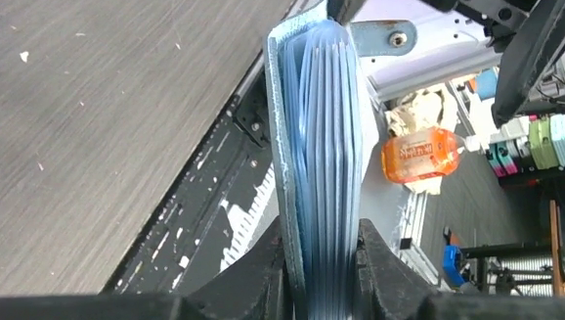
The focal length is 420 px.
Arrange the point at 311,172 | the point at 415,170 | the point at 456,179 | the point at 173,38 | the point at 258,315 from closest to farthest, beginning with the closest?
the point at 258,315 → the point at 311,172 → the point at 173,38 → the point at 415,170 → the point at 456,179

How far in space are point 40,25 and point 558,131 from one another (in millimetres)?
5064

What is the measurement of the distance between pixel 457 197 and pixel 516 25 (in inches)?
158.21

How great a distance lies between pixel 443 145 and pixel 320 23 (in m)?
0.780

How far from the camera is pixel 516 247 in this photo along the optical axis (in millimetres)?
3346

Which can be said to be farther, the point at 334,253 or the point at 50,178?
the point at 50,178

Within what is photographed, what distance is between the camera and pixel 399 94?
37.33 inches

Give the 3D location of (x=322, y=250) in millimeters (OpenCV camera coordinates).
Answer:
(10, 23, 107)

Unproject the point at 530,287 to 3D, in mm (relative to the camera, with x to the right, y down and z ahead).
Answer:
(2200, 1129, 3498)

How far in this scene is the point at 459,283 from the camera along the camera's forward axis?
335.2 cm

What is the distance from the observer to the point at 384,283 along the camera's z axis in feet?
0.273

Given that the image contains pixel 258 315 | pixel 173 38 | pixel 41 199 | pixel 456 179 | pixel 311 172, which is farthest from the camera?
pixel 456 179

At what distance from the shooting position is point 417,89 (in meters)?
0.926

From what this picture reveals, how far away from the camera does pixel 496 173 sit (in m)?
4.955

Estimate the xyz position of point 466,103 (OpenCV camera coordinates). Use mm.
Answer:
(679, -209, 1495)

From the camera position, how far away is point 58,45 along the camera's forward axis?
1.480ft

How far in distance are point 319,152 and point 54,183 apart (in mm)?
386

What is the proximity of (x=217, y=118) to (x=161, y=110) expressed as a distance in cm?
8.8

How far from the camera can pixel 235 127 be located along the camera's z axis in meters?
0.611

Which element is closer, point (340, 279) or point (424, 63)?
point (340, 279)

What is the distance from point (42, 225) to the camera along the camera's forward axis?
0.402m

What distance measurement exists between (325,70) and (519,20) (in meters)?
0.135
